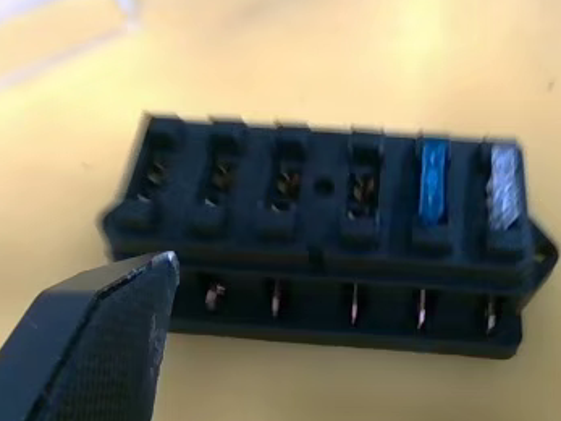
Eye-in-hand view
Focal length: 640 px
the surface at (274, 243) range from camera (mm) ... 131
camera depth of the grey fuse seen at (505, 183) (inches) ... 5.1
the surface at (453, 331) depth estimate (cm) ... 13.6
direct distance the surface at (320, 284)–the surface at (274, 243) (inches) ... 0.6
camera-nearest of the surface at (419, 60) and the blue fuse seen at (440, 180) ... blue fuse seen at (440, 180)
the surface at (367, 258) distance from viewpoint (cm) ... 12.7
